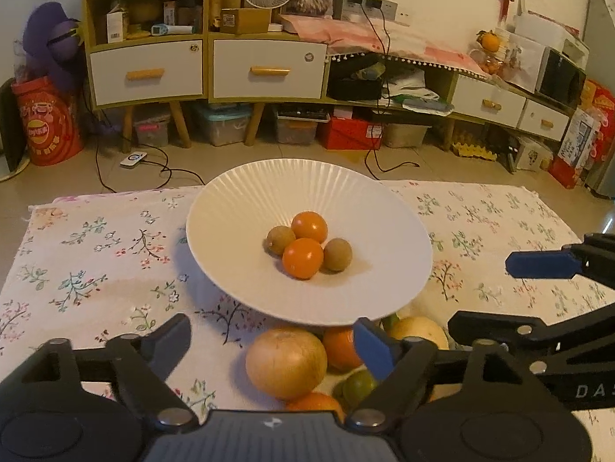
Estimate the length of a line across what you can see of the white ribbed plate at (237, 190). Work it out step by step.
True size ≈ 20.3 cm
Edges: (188, 213), (431, 272)
Size in pixels = √((431 − 188)² + (272 − 213)²) = 250 px
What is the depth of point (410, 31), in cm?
106.6
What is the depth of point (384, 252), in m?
0.28
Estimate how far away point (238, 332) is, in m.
0.24
